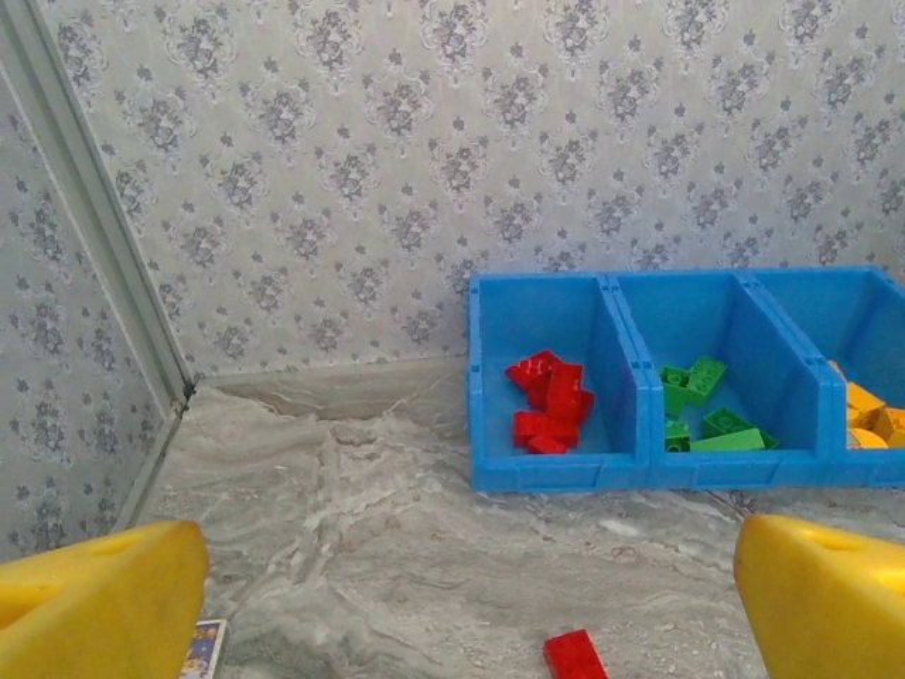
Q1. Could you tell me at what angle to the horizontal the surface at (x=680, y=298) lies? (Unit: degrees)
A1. 87

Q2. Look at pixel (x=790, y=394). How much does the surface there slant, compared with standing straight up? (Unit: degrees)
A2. 0

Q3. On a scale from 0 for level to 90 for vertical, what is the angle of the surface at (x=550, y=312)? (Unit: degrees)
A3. 86

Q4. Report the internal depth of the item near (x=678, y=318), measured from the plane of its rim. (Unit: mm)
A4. 109

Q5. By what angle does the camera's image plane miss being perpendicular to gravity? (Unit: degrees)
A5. 55

